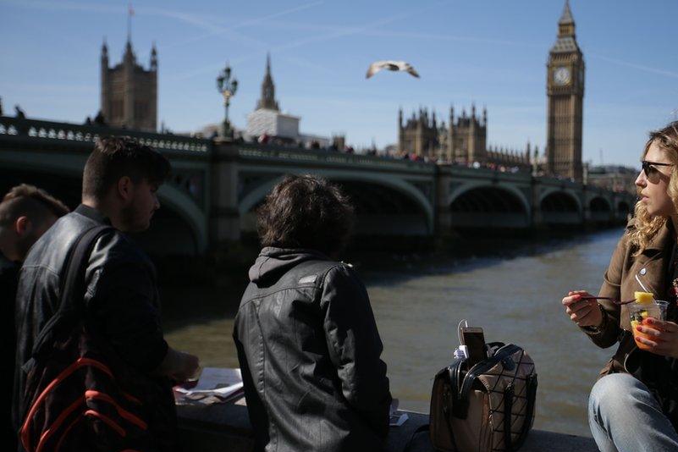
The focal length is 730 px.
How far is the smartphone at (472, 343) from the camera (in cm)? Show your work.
Opposite edges: (462, 327), (472, 365)
Real size across the line of sight ~ 10.8 cm
Size in the image = sqrt((472 - 462)**2 + (365 - 327)**2) = 39 px
Distance from the camera = focal length * real size / size in the image = 730 * 10.8 / 39 = 202.2 cm
